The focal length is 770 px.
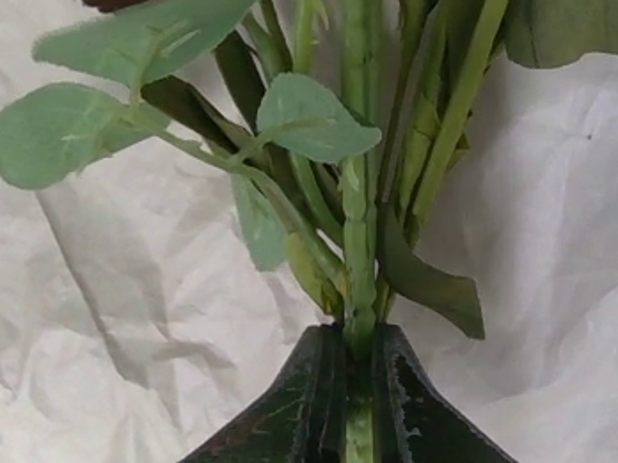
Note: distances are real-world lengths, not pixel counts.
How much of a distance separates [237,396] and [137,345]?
0.026 meters

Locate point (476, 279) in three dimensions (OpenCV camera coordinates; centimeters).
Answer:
(3.4, 1.0, 15.1)

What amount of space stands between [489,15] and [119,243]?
99 millimetres

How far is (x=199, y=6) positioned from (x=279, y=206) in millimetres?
37

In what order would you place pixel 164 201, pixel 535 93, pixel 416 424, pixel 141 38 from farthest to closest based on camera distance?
pixel 164 201, pixel 535 93, pixel 141 38, pixel 416 424

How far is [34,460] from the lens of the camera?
7.97 inches

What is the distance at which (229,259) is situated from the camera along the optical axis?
6.70 inches

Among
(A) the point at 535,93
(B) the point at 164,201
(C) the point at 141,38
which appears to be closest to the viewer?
(C) the point at 141,38

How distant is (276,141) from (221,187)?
4.5cm

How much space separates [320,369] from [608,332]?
2.55 inches

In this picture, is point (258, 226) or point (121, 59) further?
point (258, 226)

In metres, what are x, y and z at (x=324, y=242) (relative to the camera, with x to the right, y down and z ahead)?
(0.003, 0.002, 0.136)

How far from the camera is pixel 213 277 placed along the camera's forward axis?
6.79 inches

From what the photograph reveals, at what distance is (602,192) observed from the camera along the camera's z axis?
139 mm

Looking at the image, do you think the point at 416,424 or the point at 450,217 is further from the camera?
the point at 450,217

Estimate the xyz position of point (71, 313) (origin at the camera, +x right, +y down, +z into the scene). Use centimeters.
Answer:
(-5.4, 1.9, 18.3)

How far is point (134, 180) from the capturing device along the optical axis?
0.564 feet

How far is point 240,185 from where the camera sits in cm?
13.7

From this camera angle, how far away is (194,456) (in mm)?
86

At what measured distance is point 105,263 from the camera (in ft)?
0.585

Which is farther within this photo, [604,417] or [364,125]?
[604,417]

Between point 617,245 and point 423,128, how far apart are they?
0.149 feet

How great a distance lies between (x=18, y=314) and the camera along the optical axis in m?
0.186
